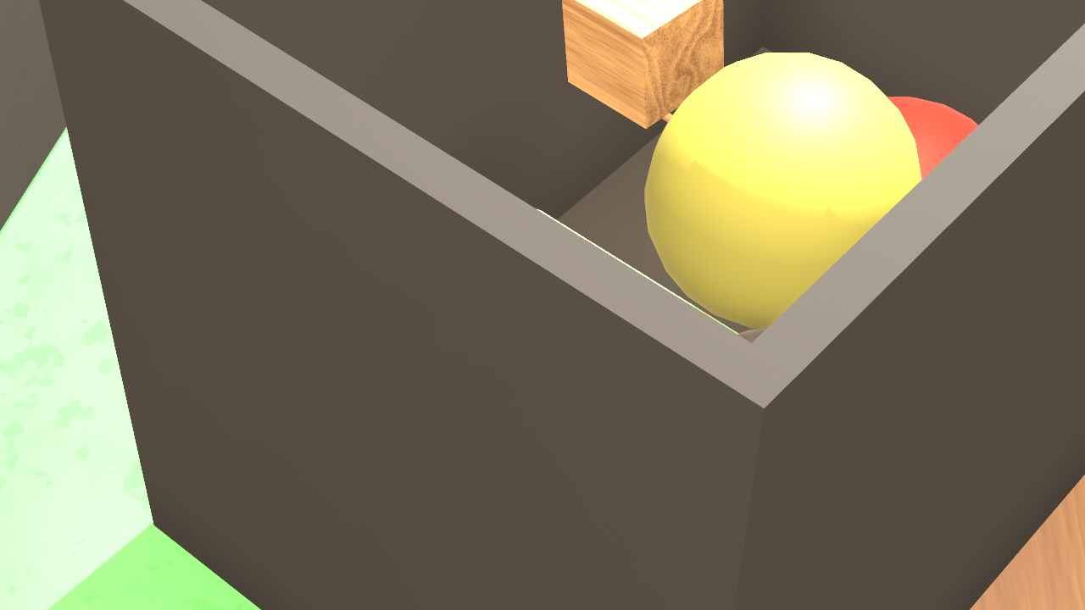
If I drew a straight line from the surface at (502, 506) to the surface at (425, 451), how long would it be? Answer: 0.9 in
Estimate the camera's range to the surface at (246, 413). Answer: 20.6 in
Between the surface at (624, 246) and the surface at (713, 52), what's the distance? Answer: 5.3 in
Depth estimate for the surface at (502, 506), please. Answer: 18.1 in
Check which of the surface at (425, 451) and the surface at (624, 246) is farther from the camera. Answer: the surface at (624, 246)
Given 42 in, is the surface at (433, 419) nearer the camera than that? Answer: yes
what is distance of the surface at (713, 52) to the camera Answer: 22.3 in
